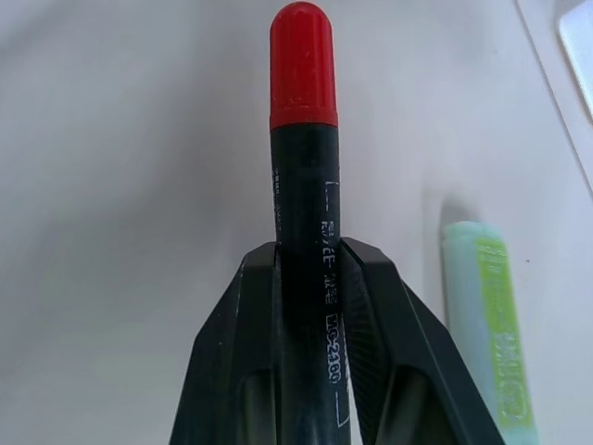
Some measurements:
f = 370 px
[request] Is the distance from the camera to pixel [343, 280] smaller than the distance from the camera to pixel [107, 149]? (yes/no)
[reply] Yes
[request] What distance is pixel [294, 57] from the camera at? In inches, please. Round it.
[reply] 4 inches
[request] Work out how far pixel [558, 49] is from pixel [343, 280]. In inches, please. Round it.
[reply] 10 inches
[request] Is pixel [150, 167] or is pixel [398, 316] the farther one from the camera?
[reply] Pixel [150, 167]
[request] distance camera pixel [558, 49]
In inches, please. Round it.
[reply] 9 inches
